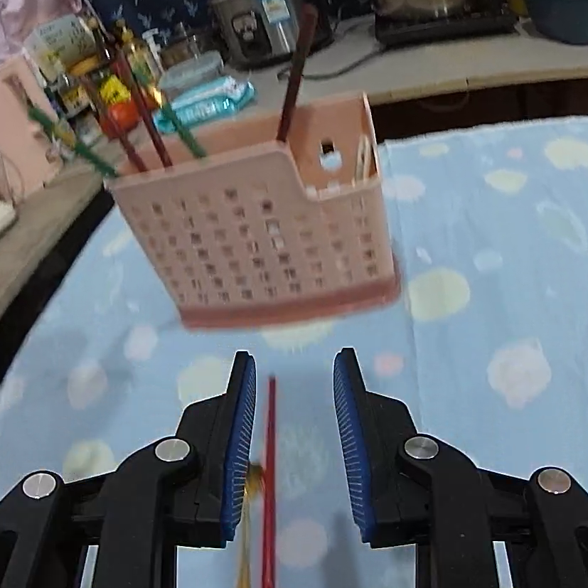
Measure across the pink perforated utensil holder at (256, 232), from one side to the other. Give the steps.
Real size ≈ 15.7 cm
Opposite edges: (234, 120), (272, 324)
Size in pixels = sqrt((272 - 234)^2 + (324 - 120)^2) = 208 px
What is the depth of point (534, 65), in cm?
54.9
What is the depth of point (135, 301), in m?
0.415
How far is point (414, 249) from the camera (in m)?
0.363
